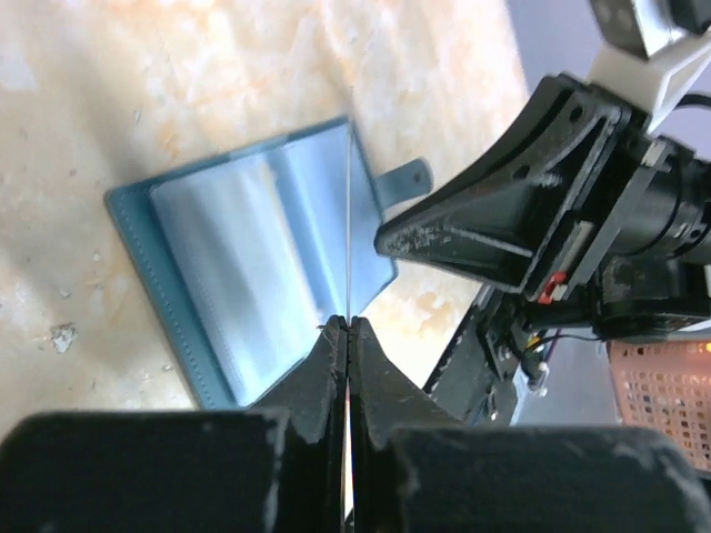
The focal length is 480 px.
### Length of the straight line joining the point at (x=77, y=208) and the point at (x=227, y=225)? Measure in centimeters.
5.5 centimeters

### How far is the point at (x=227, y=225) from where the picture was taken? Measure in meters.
0.196 meters

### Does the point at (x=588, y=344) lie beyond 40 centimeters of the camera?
Yes

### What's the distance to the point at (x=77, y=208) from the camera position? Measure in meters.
0.158 meters

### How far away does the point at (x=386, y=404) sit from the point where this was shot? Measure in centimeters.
8.3 centimeters

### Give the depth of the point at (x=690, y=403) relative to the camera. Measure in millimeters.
745 millimeters

